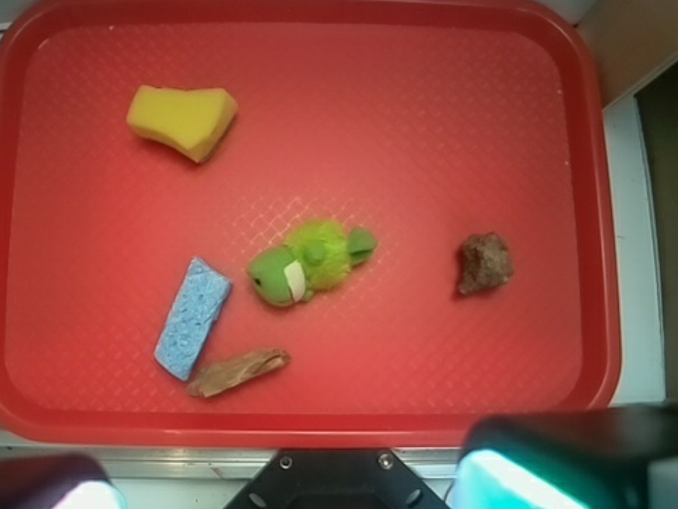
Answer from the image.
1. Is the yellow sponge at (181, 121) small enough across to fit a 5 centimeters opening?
yes
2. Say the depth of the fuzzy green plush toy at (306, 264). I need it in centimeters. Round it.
26 centimeters
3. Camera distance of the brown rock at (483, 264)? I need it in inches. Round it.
11 inches
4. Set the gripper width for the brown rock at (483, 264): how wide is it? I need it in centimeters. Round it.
3 centimeters
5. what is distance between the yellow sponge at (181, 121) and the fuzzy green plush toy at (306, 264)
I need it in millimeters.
113 millimeters
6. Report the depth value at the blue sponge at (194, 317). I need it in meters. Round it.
0.27 meters
